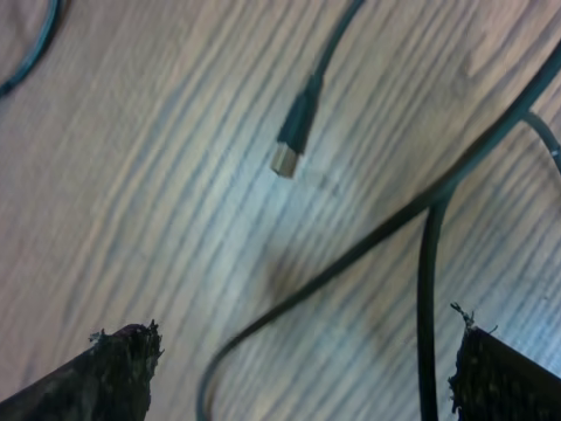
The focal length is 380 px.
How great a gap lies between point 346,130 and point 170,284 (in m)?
0.118

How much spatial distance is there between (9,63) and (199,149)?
11.6cm

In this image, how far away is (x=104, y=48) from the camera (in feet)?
0.668

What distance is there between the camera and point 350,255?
7.16 inches

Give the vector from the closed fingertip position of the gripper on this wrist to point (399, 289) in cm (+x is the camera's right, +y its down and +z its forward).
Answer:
(4.9, 0.3, 8.3)

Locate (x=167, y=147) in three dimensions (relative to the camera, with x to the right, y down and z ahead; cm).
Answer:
(-5.7, -3.2, 19.8)

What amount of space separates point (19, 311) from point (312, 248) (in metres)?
0.164

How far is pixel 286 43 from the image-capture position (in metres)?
0.185

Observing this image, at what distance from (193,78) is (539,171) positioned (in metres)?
0.173

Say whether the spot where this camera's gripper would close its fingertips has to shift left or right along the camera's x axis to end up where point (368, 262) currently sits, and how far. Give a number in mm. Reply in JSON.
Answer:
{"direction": "right", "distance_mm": 35}

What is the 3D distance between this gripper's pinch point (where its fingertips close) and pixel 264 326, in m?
0.100

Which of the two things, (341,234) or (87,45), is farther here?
(87,45)

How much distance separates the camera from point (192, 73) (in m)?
0.195

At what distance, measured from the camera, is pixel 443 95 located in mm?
172

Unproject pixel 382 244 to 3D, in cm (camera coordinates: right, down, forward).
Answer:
(4.9, 1.7, 17.9)

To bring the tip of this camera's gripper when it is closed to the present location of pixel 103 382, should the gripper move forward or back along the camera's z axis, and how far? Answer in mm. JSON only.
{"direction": "back", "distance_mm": 21}

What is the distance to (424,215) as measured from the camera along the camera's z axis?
175 millimetres

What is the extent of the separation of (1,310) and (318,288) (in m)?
0.174

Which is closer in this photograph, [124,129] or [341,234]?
[341,234]

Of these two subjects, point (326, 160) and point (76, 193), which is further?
point (76, 193)

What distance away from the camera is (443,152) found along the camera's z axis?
173 mm

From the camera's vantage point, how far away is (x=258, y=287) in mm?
191

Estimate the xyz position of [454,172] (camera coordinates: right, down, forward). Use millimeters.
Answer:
(82, -18, 172)

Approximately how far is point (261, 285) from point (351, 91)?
0.343 ft

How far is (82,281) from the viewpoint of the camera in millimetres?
209
